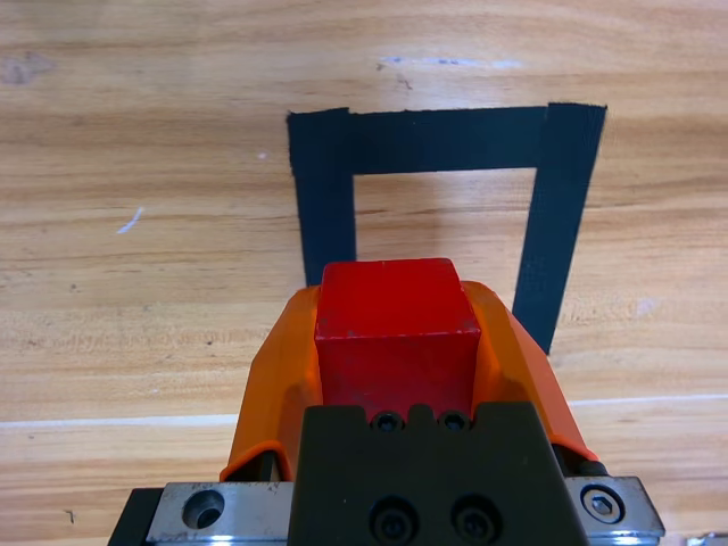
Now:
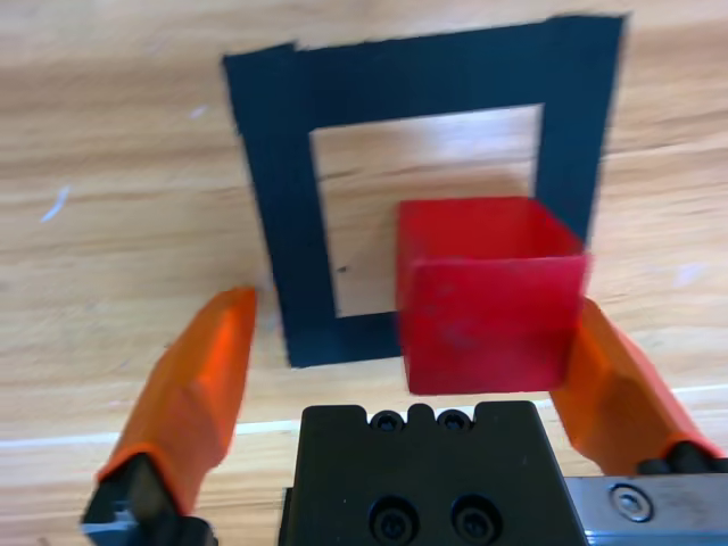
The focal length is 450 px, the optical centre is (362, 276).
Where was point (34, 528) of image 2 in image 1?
[63, 500]
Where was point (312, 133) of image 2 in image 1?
[353, 178]
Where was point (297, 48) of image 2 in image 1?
[351, 111]
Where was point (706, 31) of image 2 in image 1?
[665, 123]
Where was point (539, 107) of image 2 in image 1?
[534, 170]
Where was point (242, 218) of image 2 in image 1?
[288, 241]
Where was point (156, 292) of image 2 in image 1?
[206, 298]
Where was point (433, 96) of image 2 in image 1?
[454, 155]
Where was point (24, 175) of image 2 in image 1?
[108, 196]
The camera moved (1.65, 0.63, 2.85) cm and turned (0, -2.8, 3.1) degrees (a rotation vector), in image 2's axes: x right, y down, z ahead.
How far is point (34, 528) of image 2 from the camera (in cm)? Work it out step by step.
In image 1: (63, 500)
Lens distortion: small
With the camera's turn undone = (63, 500) rotated by (0, 2.8, -3.1) degrees = (106, 508)
Shift in x = 106 − 34 = 72 px
Pixels from centre = 106 − 362 = -256 px
Depth = (focal length × move right − pixels from centre × move ahead) / shift = (450 × 1.65 − (-256) × 2.85) / 72 = (742.5 − (-729.6)) / 72 = 1472.1 / 72 = 20.4 cm
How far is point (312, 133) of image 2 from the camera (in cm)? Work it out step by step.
In image 1: (353, 178)
Lens distortion: small
With the camera's turn undone = (353, 178) rotated by (0, 2.8, -3.1) degrees = (370, 178)
Shift in x = 370 − 312 = 58 px
Pixels from centre = 370 − 362 = 8 px
Depth = (focal length × move right − pixels from centre × move ahead) / shift = (450 × 1.65 − 8 × 2.85) / 58 = (742.5 − 22.8) / 58 = 719.7 / 58 = 12.4 cm
